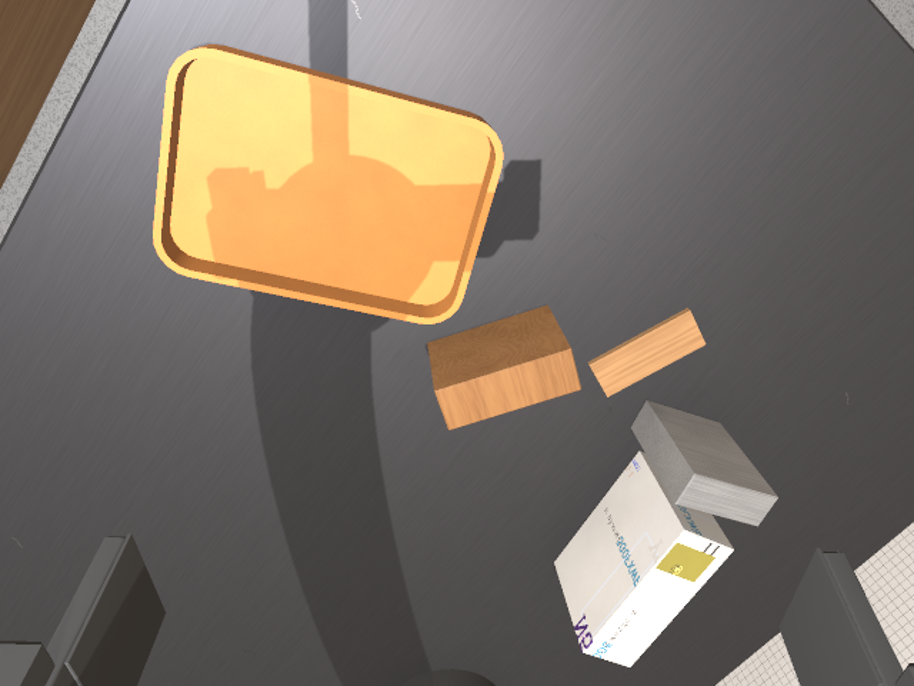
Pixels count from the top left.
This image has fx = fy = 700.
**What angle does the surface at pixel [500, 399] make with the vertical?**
roughly 90 degrees

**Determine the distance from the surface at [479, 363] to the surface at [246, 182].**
roughly 0.142 m

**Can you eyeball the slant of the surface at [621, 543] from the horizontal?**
roughly 90 degrees

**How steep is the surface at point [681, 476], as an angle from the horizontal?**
roughly 89 degrees

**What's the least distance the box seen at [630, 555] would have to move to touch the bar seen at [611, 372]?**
roughly 0.049 m

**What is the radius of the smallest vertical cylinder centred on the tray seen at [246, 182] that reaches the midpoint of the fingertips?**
roughly 0.038 m

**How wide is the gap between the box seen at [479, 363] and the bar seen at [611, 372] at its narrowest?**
roughly 0.023 m

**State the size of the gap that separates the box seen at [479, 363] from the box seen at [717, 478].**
roughly 0.070 m

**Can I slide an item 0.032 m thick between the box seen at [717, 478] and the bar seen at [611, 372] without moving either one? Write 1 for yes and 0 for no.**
0

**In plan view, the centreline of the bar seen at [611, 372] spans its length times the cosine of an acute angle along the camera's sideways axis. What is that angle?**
roughly 30 degrees

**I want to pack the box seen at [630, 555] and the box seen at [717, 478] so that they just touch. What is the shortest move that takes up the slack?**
roughly 0.013 m

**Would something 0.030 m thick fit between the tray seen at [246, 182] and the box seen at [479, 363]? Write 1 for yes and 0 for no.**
0

